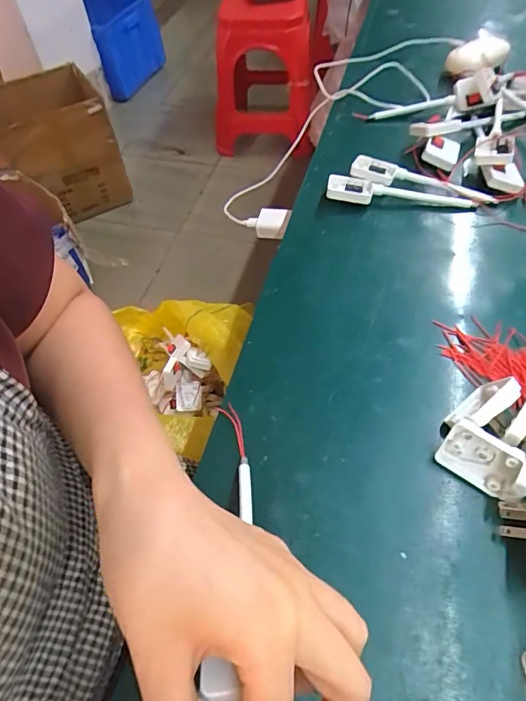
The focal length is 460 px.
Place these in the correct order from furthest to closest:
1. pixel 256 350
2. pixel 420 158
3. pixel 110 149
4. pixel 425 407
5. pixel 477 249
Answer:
pixel 110 149 > pixel 420 158 > pixel 477 249 > pixel 256 350 > pixel 425 407

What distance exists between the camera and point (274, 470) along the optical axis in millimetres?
329

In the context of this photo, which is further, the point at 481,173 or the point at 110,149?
the point at 110,149

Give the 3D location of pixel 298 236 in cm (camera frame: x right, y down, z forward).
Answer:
(3.7, -11.7, 47.2)

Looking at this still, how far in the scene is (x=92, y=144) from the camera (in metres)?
1.41

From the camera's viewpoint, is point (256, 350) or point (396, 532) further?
point (256, 350)

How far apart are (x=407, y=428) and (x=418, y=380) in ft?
0.15

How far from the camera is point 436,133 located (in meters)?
0.53

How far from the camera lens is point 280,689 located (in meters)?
0.17

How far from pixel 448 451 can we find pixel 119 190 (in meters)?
1.39

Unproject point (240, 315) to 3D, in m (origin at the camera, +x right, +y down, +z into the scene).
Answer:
(-0.036, -0.057, 0.740)

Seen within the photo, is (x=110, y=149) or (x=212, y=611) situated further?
(x=110, y=149)

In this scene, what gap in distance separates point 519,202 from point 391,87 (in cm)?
25.6

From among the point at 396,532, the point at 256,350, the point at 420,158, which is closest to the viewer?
the point at 396,532

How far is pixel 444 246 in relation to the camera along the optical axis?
46.1cm

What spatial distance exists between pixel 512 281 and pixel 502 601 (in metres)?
0.28

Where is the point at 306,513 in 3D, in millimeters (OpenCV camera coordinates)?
(30, 111, 312)

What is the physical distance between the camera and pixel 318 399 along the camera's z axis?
1.193 feet

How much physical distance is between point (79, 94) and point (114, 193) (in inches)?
12.01

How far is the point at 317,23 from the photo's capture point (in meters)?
1.55

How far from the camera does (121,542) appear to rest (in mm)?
188

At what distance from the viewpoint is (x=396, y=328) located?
40.4 cm

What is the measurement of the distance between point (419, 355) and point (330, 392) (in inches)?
3.37
